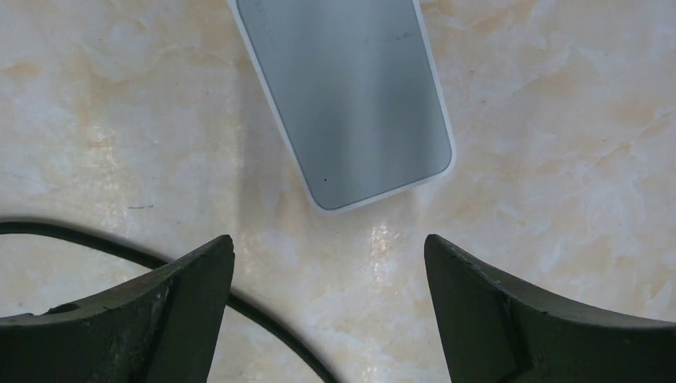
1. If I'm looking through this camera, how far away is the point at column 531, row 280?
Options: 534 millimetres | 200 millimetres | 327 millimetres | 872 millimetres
200 millimetres
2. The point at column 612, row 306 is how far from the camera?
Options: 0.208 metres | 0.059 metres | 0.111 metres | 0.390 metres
0.208 metres
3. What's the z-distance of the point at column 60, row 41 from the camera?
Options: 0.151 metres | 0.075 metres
0.151 metres
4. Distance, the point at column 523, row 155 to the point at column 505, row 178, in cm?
1.5 centimetres
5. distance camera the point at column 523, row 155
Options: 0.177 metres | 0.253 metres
0.177 metres
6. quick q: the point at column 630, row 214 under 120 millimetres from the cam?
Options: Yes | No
No
